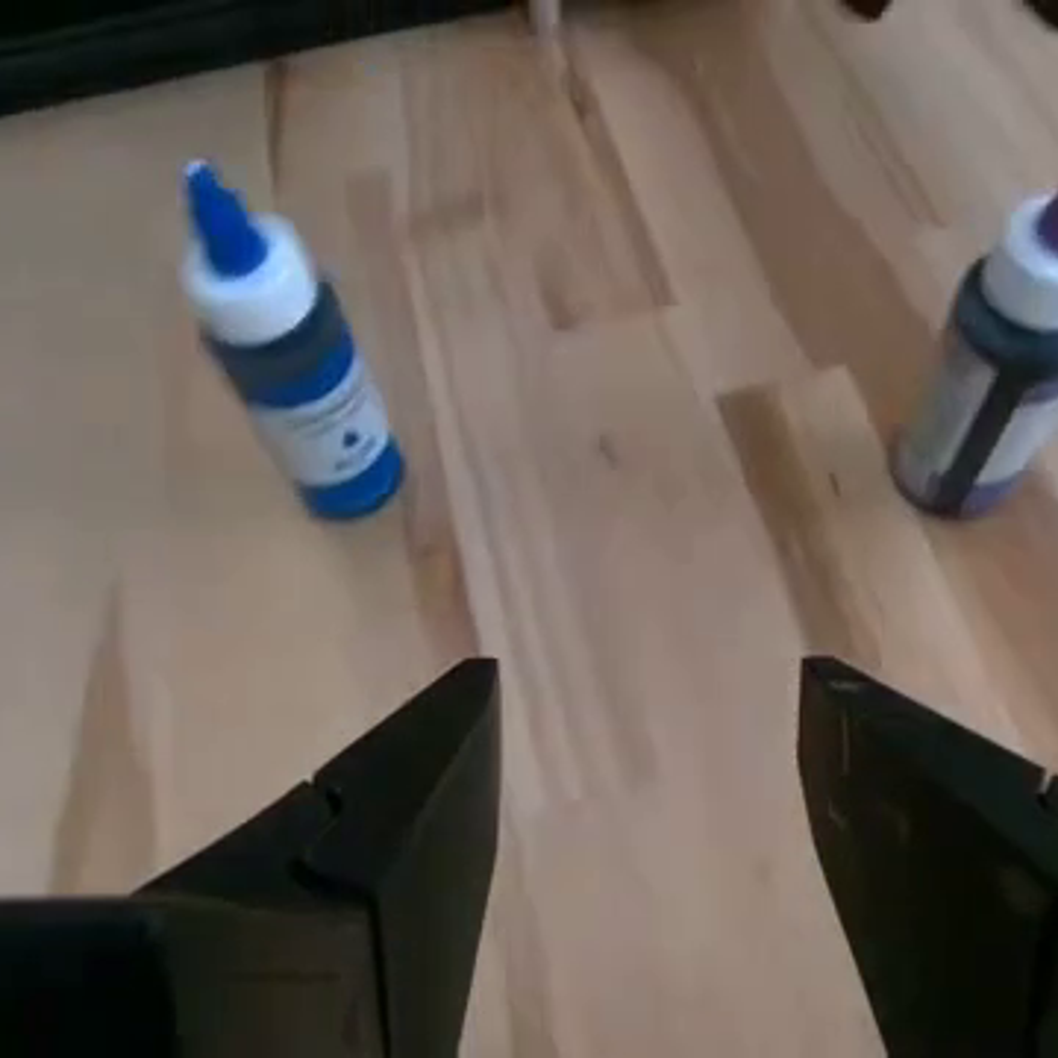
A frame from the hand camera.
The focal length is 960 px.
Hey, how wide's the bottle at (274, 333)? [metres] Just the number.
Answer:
0.031
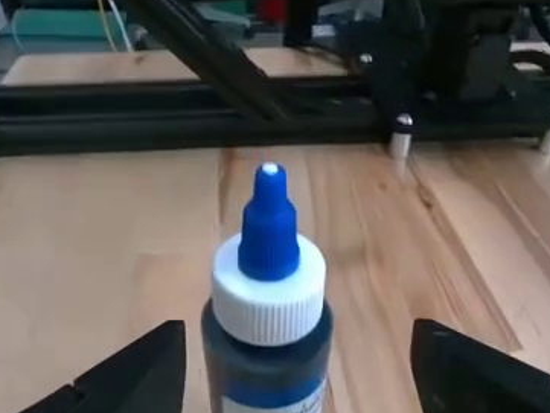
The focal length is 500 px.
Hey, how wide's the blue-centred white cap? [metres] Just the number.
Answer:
0.025
